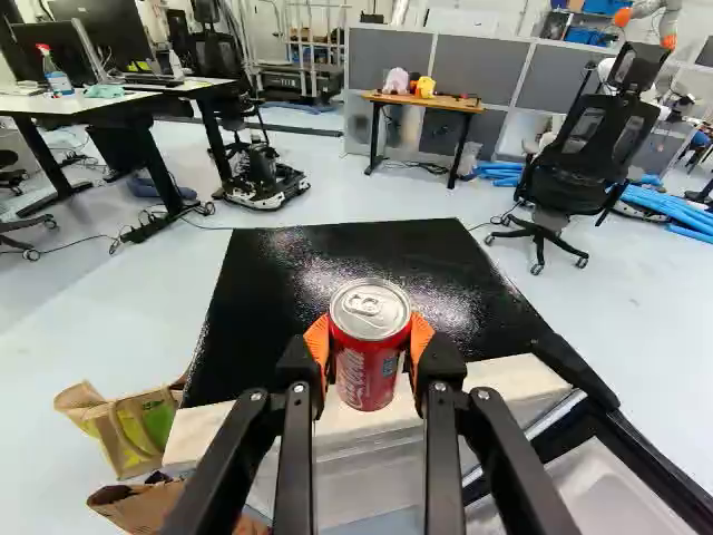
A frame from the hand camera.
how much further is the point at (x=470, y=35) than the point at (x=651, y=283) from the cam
58 centimetres
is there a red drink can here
yes
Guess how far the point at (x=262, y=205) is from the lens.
206 centimetres
